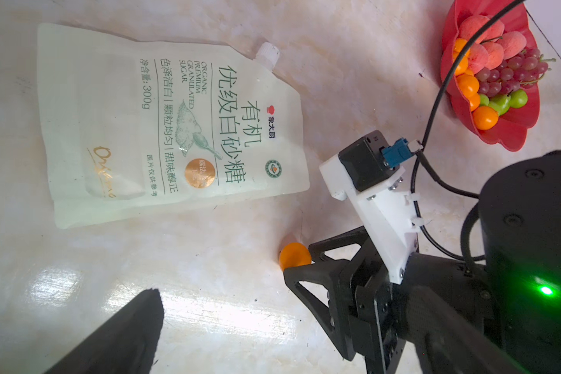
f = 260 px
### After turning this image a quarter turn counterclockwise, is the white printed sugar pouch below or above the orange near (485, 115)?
Below.

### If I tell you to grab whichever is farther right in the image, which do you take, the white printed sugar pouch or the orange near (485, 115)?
The orange.

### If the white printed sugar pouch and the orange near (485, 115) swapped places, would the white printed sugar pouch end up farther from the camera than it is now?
Yes.

